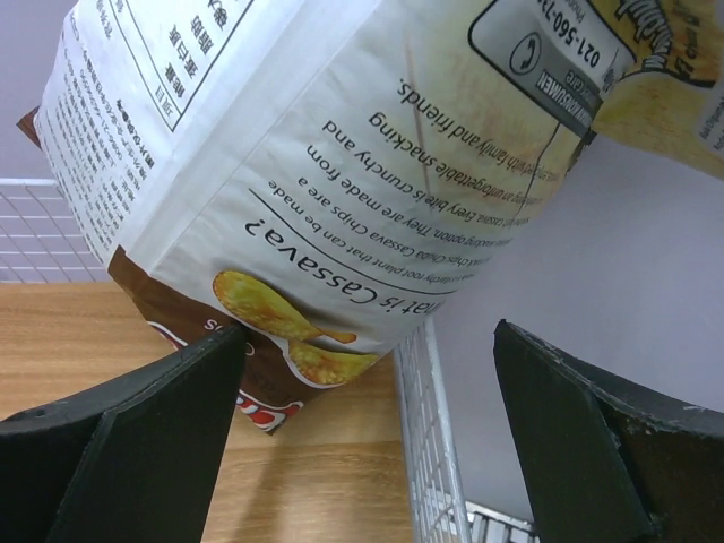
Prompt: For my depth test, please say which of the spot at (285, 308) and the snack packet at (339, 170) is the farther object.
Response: the spot at (285, 308)

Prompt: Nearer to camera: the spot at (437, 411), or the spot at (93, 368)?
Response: the spot at (437, 411)

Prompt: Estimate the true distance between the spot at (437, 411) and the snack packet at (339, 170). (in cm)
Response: approx. 9 cm

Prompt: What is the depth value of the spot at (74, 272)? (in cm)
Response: approx. 24 cm

